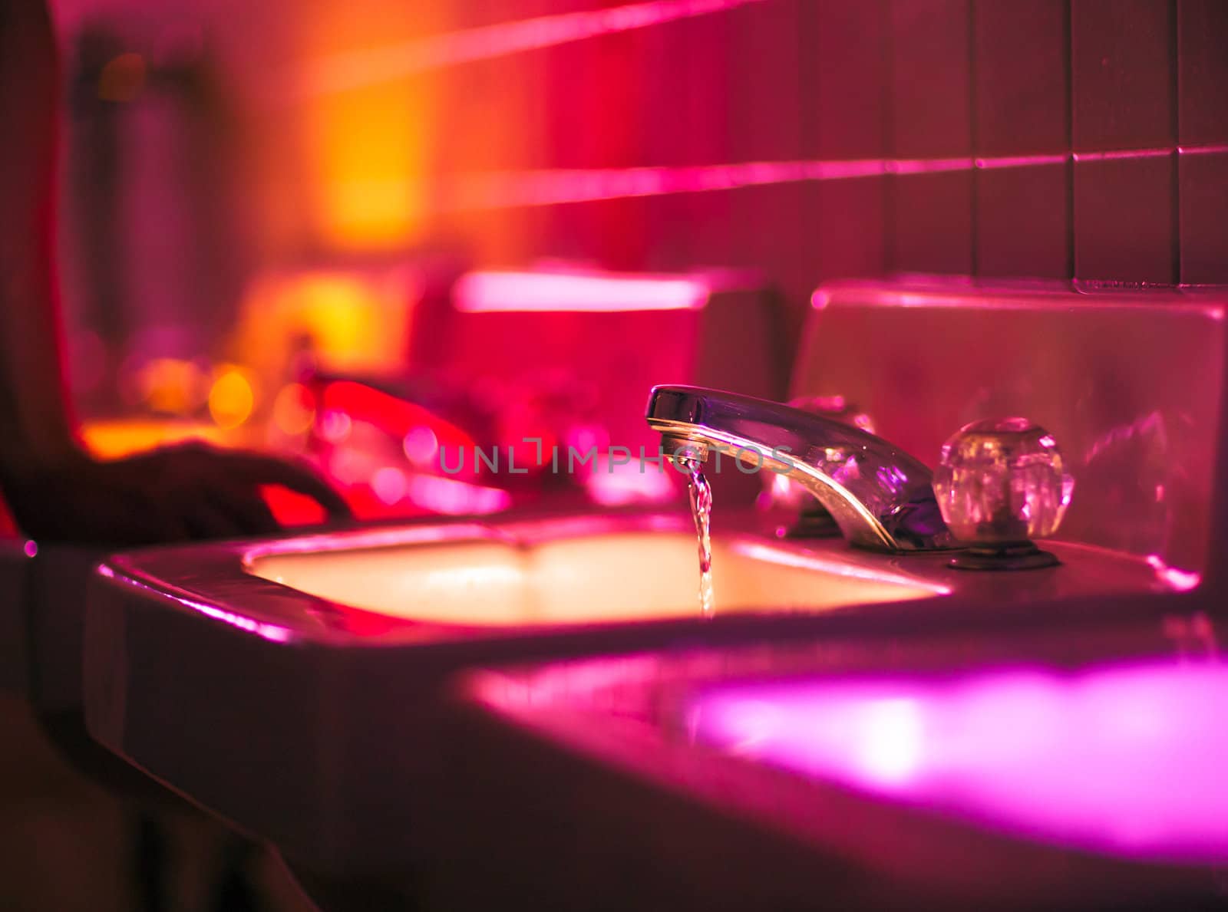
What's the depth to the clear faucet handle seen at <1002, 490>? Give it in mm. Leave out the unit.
920
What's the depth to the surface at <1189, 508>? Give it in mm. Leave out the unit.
911
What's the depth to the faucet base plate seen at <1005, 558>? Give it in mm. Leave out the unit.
939
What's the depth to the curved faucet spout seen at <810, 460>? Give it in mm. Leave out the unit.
957
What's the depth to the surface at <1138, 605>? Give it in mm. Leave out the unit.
882
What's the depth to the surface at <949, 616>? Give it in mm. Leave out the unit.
860
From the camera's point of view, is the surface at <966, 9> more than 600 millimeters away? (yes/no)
yes
